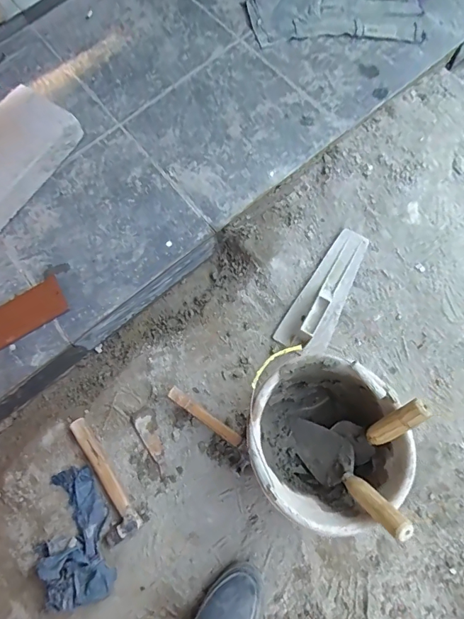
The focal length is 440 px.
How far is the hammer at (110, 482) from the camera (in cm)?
90.0
